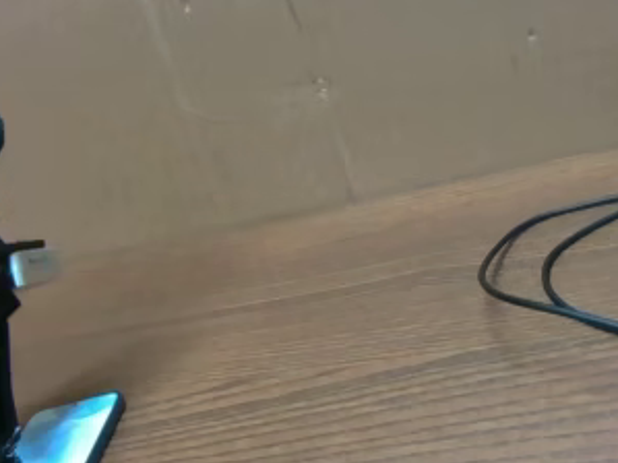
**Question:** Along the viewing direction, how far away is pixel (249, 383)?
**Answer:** Maybe 45.4 centimetres.

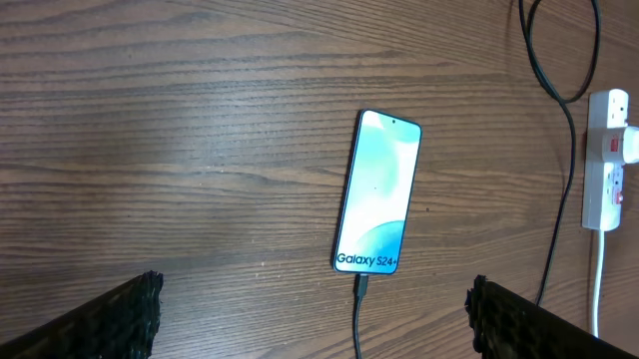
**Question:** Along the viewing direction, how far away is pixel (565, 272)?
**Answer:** Maybe 48.3 centimetres.

